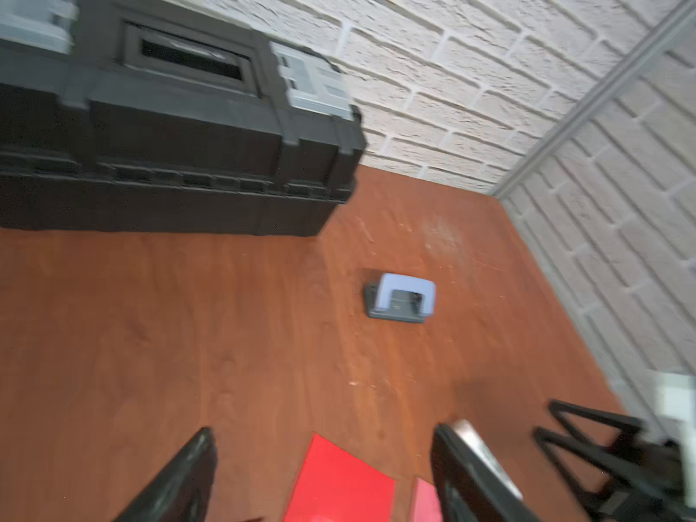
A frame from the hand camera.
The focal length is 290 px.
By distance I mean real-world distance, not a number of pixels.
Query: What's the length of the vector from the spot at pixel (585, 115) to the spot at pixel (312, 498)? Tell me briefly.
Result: approx 34.6 in
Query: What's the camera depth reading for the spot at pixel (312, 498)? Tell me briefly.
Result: Maybe 11.5 in.
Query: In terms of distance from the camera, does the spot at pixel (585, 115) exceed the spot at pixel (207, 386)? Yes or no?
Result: Yes.
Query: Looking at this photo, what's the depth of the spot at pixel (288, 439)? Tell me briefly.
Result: Roughly 12.3 in.
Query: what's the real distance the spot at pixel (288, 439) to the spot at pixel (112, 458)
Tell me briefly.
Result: approx 6.4 in
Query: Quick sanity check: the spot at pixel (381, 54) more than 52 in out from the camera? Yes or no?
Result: No.
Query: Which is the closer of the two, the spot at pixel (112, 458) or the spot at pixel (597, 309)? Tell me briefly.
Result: The spot at pixel (112, 458).
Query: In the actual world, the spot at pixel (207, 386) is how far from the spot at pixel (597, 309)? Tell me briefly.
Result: Around 31.1 in.
